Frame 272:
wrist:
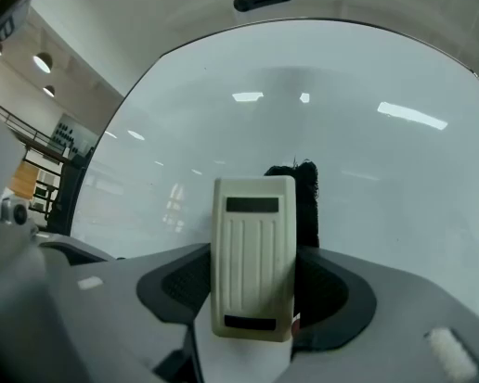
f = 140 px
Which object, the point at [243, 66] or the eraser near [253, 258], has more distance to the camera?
That's the point at [243, 66].
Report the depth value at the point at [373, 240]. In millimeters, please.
Somewhere near 86 mm.
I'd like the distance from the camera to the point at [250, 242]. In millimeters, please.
Roughly 79 mm from the viewpoint.
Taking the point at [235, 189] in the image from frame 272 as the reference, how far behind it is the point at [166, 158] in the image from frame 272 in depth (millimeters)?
109 mm.
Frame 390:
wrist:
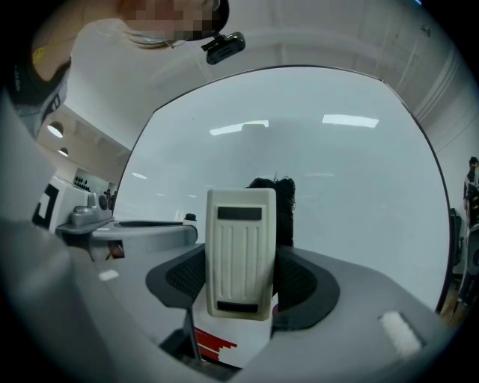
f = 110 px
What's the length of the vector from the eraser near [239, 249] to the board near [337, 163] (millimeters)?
Roughly 200 mm in a straight line.
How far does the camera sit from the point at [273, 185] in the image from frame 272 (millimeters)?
82 mm from the camera.
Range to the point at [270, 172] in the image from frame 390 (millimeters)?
I'd estimate 185 mm.
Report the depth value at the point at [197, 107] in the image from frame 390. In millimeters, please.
It's about 326 mm away.
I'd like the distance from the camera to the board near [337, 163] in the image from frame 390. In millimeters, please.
It's 153 mm away.
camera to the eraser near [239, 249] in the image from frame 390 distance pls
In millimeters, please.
Estimated at 72 mm.
